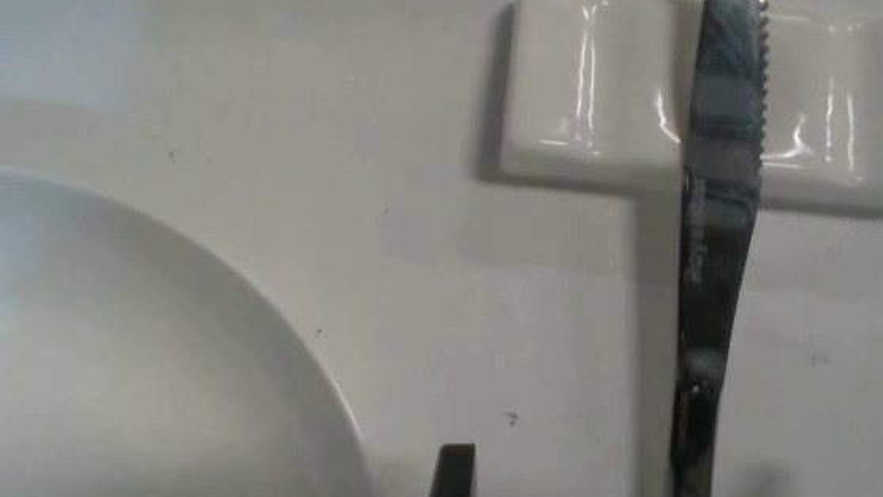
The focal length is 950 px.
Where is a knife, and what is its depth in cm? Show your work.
Location: (711, 301)
Endpoints: (679, 277), (741, 281)
Size in the image = √((741 − 679)² + (281 − 277)²) = 62 px
Actual size ≈ 1.4 cm
Depth = focal length × actual size / size in the image = 950 × 1.4 / 62 = 21.5 cm
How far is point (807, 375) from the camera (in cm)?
22.7
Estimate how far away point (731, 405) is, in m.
0.226
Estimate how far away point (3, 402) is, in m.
0.213
